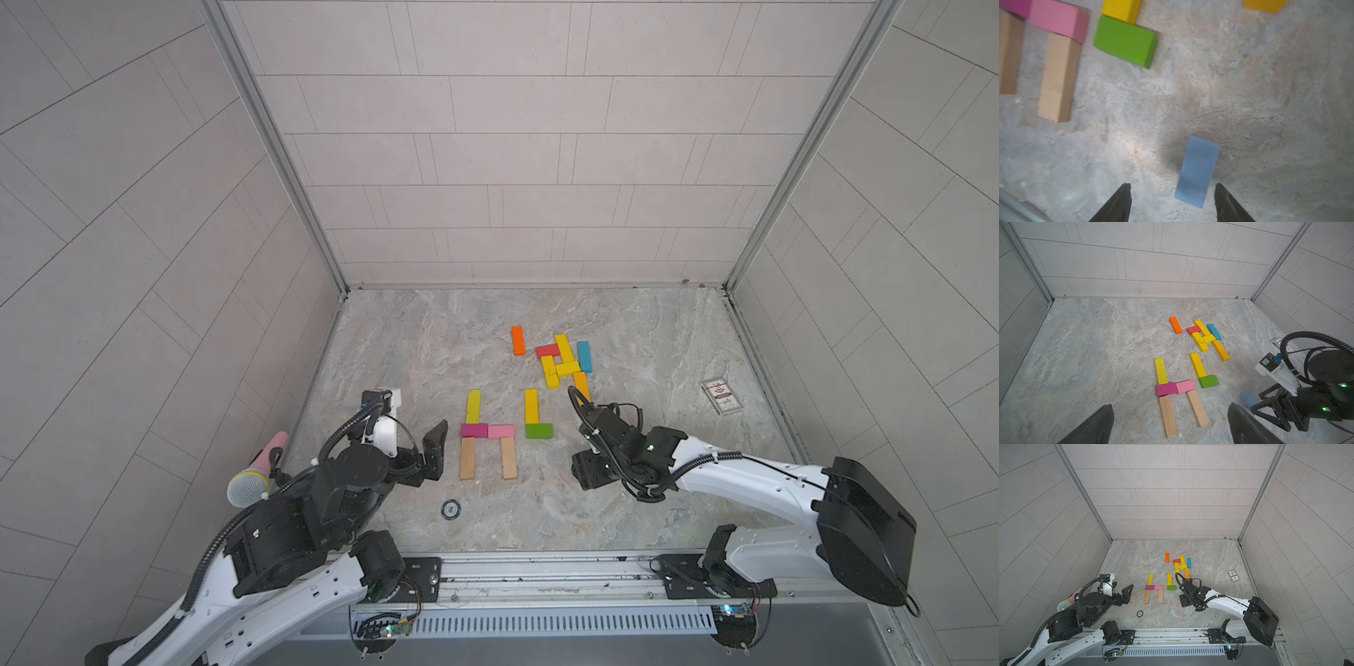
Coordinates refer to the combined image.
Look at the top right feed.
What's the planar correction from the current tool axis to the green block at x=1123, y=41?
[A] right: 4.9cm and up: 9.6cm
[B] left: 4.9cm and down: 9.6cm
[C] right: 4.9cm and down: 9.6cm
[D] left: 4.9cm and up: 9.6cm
D

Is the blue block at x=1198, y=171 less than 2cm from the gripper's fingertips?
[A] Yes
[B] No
B

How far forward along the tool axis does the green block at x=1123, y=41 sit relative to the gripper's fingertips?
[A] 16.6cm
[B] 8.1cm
B

